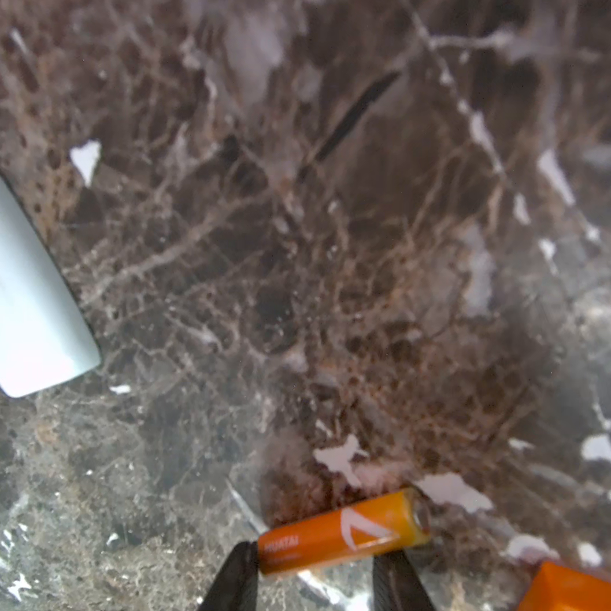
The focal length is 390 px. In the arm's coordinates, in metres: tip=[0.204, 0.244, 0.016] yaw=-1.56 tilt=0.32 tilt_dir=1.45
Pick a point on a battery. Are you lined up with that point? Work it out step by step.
Battery: pixel (384, 524)
Going straight down, the gripper lands at: (311, 555)
Gap right in the image ≈ 0.017 m
Gap up in the image ≈ 0.016 m
Image right, in the arm's axes = (cos(yaw), sin(yaw)) = (cos(-1.56), sin(-1.56)) = (0.011, -1.000)
Image up, in the arm's axes = (-sin(yaw), cos(yaw)) = (1.000, 0.011)
Move = gap right × image right + gap up × image up = 0.017 × (0.011, -1.000) + 0.016 × (1.000, 0.011) = (0.016, -0.017) m
Target = tip + move = (0.204, 0.244) + (0.016, -0.017) = (0.220, 0.227) m
Distance to move = √(0.016² + (-0.017)²) = 0.023 m
Lined up (within 0.02 m)? 0.023 ≥ 0.02, so no
